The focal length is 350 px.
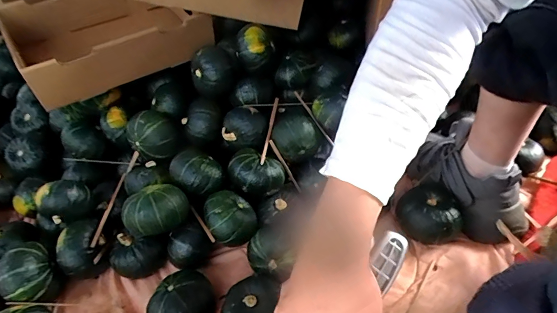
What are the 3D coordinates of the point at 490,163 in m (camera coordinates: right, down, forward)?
(0.316, 0.010, 0.516)

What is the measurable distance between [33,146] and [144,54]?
28.7 cm

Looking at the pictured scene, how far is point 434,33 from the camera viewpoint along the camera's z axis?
0.245m

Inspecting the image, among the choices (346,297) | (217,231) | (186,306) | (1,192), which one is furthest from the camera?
(1,192)

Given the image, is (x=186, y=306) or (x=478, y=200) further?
(x=478, y=200)

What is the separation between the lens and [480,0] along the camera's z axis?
244 mm

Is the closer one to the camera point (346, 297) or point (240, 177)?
point (346, 297)

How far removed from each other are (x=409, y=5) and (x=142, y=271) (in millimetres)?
521

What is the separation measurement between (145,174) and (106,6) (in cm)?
36.9

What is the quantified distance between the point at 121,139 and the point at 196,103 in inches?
6.88

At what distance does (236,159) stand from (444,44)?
394 millimetres

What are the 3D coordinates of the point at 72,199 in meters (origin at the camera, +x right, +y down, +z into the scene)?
(-0.336, 0.070, 0.564)

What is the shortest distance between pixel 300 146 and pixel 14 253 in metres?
0.468

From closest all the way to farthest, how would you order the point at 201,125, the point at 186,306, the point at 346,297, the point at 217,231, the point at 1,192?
the point at 346,297, the point at 186,306, the point at 217,231, the point at 201,125, the point at 1,192

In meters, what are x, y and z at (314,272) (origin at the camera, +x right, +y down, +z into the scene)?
(0.025, 0.080, 0.239)

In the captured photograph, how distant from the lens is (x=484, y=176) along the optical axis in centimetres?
53.1

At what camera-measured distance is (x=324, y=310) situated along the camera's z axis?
0.233 m

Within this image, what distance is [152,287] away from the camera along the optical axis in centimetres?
55.0

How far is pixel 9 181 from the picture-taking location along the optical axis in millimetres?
684

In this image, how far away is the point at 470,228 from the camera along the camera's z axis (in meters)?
0.557

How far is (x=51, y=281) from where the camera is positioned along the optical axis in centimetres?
52.3

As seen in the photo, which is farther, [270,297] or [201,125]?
[201,125]

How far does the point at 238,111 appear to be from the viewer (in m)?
0.626
